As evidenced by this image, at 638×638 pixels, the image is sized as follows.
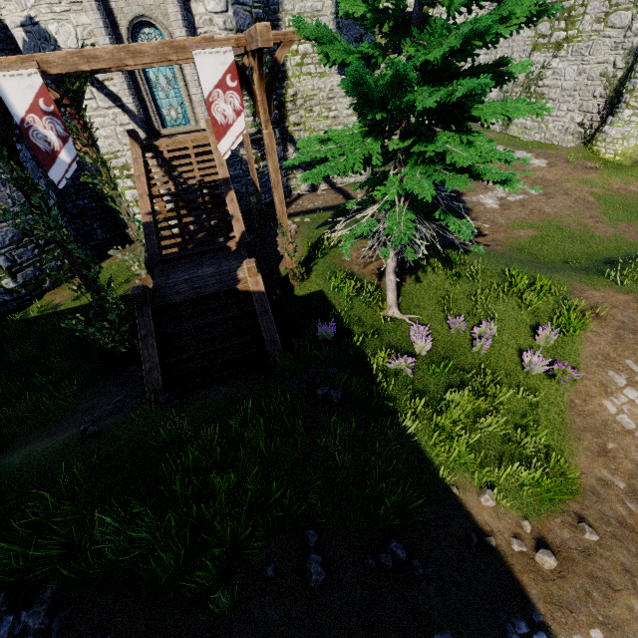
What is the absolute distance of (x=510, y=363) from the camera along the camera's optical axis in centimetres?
844

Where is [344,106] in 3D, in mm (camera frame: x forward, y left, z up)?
(19172, -1528, 12791)

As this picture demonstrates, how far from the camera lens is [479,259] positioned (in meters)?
11.0

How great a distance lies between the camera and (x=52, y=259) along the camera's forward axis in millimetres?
14758

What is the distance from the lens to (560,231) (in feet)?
47.9

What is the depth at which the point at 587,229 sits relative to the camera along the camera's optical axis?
573 inches

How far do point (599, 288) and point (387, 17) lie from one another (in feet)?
31.3

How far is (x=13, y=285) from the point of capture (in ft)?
45.1

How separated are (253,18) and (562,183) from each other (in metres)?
18.1

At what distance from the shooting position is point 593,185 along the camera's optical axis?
1733cm

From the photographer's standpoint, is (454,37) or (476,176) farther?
(476,176)

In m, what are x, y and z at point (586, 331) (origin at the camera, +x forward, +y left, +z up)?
(8.58, -7.20, -0.34)

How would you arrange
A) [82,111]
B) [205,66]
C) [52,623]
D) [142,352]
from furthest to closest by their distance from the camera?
[82,111] > [142,352] > [205,66] > [52,623]

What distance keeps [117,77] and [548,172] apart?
22.6 m

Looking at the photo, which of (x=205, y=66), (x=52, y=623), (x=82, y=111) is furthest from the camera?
(x=82, y=111)

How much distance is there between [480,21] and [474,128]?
2711cm

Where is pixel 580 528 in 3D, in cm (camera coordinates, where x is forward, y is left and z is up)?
(570, -468, -375)

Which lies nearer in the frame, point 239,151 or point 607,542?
point 607,542

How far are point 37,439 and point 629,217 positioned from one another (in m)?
23.6

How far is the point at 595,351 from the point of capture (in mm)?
8180

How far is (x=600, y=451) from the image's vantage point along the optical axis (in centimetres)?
677

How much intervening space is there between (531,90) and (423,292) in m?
23.9

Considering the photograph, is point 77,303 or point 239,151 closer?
point 77,303
